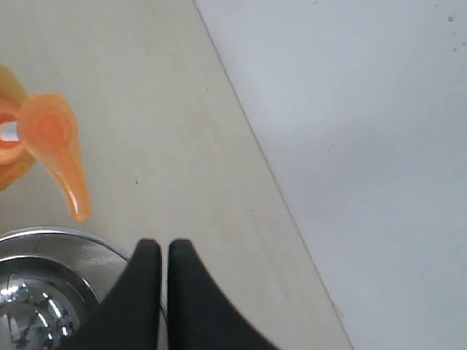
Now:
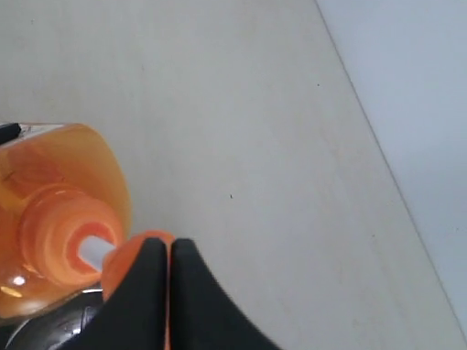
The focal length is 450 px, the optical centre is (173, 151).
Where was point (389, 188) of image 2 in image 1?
[263, 168]
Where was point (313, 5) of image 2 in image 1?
[199, 21]
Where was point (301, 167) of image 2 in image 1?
[193, 154]
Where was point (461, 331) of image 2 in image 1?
[320, 276]
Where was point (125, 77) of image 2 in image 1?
[39, 83]
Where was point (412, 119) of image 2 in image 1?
[276, 112]
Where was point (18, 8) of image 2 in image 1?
out of view
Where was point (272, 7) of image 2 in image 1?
[165, 22]
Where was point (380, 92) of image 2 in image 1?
[253, 91]
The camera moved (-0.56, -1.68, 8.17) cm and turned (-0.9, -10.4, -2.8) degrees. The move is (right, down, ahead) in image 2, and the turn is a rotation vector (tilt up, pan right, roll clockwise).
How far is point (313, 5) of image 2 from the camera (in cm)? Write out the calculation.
Match in image 1: (199, 21)
Lens distortion: small
Corrected for the turn = (199, 21) rotated by (0.9, 10.4, 2.8) degrees = (290, 13)
Parallax in x = 290 − 313 = -23 px
Pixels from centre = 290 − 173 = 117 px
Depth = (focal length × move right − pixels from centre × move ahead) / parallax = (450 × (-0.56) − 117 × 8.17) / (-23) = (-252 − 955.89) / (-23) = -1207.89 / (-23) = 52.5 cm
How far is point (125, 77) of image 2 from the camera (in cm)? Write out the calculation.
Match in image 1: (39, 83)
Lens distortion: small
Corrected for the turn = (39, 83) rotated by (0.9, 10.4, 2.8) degrees = (127, 74)
Parallax in y = 74 − 77 = -3 px, too small to triangulate
Depth ≈ 44.4 cm
